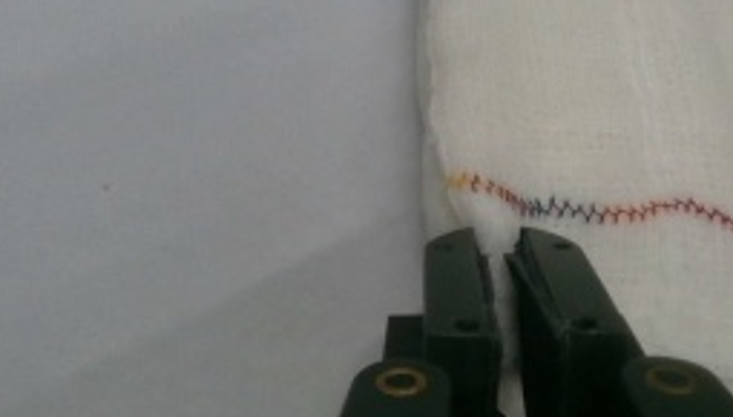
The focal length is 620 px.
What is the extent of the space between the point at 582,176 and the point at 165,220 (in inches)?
2.91

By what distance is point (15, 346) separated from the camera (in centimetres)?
10.2

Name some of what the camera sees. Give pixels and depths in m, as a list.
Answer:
- cloth [685,87]: 0.119 m

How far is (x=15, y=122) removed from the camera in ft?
0.400

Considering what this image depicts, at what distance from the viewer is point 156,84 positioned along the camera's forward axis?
0.131 metres

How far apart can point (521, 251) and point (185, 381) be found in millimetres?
58

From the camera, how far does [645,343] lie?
0.306 feet

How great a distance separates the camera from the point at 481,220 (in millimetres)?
95

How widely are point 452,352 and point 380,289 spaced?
0.153 feet

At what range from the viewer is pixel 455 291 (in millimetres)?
79

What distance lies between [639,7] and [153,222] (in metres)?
0.107

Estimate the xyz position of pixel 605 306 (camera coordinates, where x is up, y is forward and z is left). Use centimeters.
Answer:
(-1.2, 7.3, -2.9)

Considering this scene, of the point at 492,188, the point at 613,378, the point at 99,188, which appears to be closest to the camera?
the point at 613,378

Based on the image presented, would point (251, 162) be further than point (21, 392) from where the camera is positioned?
Yes

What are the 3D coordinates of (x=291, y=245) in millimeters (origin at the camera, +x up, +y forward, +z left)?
(-7, 118, 14)

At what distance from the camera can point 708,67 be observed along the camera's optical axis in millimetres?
125

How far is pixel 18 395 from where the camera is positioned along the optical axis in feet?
0.324

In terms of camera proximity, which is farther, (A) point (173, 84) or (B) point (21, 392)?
(A) point (173, 84)
